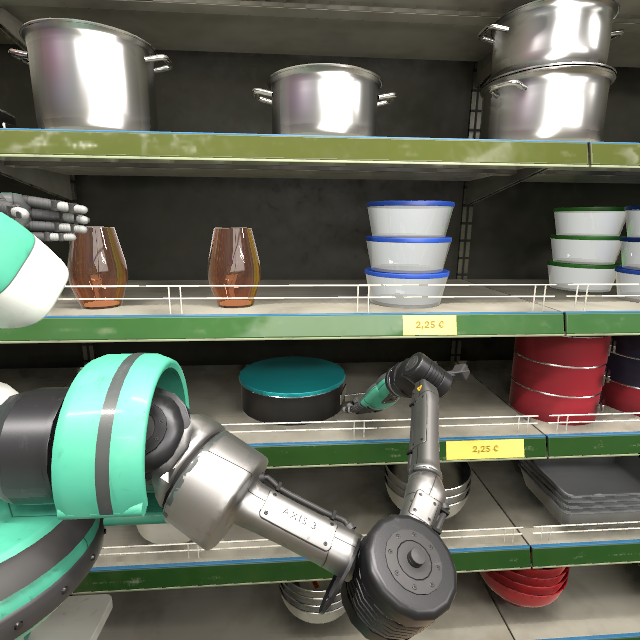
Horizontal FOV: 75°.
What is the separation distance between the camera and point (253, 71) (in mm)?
1092

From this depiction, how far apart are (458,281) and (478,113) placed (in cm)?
46.1

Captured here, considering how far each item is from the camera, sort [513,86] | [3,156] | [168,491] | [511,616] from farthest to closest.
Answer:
[511,616] → [513,86] → [3,156] → [168,491]

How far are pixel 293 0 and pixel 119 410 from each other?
84.1 cm

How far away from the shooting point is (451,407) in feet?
3.198

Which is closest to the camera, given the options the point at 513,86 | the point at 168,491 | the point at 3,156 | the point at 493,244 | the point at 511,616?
the point at 168,491

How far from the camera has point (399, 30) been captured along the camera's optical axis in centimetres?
94.1

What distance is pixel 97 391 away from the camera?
0.391 metres

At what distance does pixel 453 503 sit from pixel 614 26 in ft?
3.542

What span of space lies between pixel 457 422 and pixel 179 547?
65.5cm

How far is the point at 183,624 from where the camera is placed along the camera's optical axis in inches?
39.57

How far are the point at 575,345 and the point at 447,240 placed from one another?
1.136ft

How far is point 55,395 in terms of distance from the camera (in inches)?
17.09

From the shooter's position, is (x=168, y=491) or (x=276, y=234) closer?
(x=168, y=491)

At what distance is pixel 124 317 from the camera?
0.727 meters

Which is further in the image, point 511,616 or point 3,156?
point 511,616

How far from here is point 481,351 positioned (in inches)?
51.88

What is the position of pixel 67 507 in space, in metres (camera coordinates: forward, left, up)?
(0.368, 0.222, -0.165)

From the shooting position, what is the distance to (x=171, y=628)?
3.265ft

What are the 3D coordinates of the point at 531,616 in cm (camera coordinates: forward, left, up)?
(103.2, -52.2, -73.2)

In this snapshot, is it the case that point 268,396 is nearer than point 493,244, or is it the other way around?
point 268,396

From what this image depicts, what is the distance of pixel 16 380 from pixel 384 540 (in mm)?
1132

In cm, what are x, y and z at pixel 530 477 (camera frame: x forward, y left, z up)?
(105.7, -53.2, -39.8)
